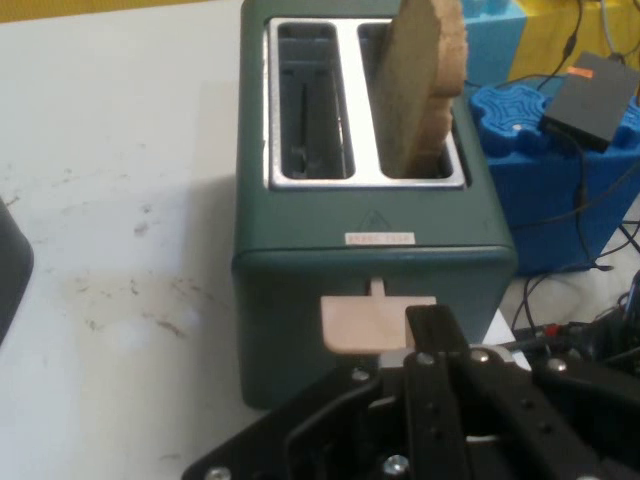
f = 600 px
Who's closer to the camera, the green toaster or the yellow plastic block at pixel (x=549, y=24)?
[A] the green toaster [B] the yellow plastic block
A
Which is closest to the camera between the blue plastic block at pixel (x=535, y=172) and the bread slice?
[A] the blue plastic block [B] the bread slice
B
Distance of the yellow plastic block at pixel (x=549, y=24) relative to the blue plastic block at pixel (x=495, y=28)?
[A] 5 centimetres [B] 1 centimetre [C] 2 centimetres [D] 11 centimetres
D
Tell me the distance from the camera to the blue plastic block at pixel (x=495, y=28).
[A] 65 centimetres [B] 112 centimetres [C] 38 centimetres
B
